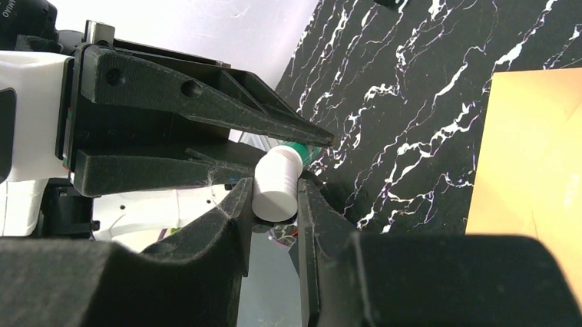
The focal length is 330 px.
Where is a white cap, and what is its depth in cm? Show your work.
Location: (279, 167)
Endpoints: (254, 180), (296, 186)
Apparent size = sqrt((296 - 254)^2 + (186 - 180)^2) = 42 px
Physical size: about 1.8 cm
Depth = focal length * physical size / apparent size = 330 * 1.8 / 42 = 14.1 cm
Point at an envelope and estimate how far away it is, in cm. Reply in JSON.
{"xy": [549, 148], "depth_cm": 30.5}
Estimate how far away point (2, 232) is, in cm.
36.6
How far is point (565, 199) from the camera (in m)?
0.29
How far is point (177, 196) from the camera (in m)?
0.50
